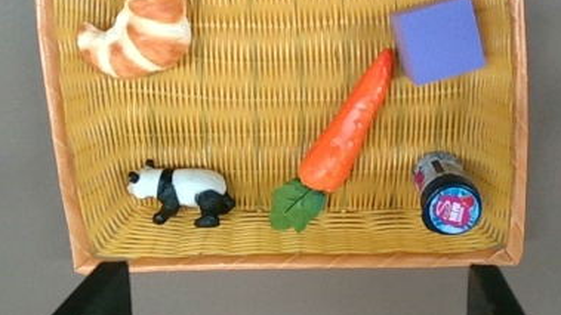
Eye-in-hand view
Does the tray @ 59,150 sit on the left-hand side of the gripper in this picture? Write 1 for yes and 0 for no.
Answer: 1
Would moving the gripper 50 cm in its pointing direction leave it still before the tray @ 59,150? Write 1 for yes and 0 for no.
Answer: 0
